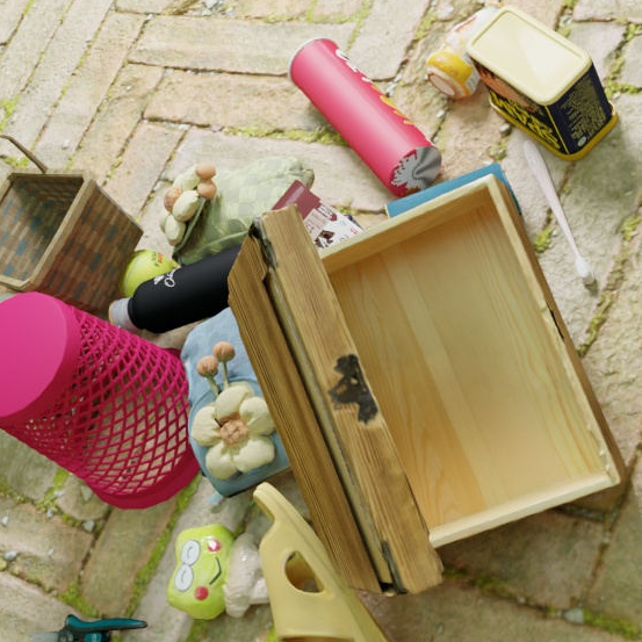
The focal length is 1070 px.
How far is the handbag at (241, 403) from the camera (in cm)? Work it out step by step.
Opposite edges: (193, 329), (253, 487)
Actual size across the line of sight ≈ 16.7 cm
Apparent size = √((253 − 193)² + (487 − 329)²) = 169 px
Distance = focal length × actual size ÷ apparent size = 1070 × 16.7 ÷ 169 = 105.7 cm
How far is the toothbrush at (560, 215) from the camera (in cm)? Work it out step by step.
Opposite edges: (526, 140), (593, 288)
Actual size across the line of sight ≈ 16.1 cm
Apparent size = √((593 − 526)² + (288 − 140)²) = 162 px
Distance = focal length × actual size ÷ apparent size = 1070 × 16.1 ÷ 162 = 106.3 cm
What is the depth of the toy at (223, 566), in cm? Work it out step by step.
Opposite edges: (165, 592), (267, 592)
Actual size across the line of sight ≈ 9.9 cm
Apparent size = 267 − 165 = 102 px
Distance = focal length × actual size ÷ apparent size = 1070 × 9.9 ÷ 102 = 103.9 cm
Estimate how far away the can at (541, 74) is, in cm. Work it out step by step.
Opposite edges: (473, 34), (610, 132)
Actual size across the line of sight ≈ 16.9 cm
Apparent size = √((610 − 473)² + (132 − 34)²) = 168 px
Distance = focal length × actual size ÷ apparent size = 1070 × 16.9 ÷ 168 = 107.6 cm
